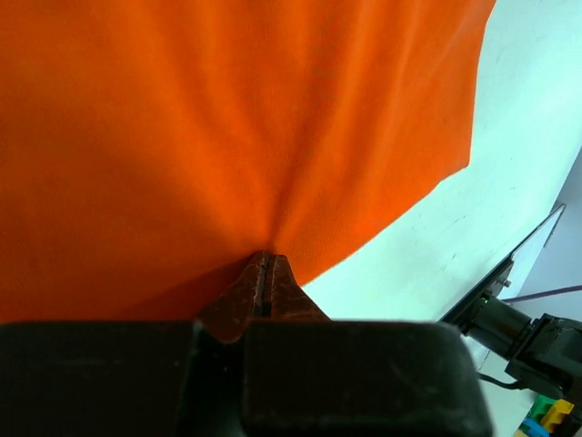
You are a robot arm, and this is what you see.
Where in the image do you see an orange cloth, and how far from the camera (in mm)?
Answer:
[227, 127], 113 millimeters
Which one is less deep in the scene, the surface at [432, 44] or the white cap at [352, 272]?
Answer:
not in this picture
